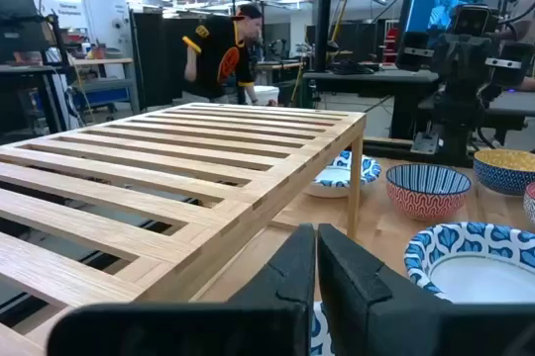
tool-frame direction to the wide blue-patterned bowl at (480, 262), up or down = Down.
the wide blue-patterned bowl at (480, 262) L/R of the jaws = Right.
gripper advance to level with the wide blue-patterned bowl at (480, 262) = 8 in.
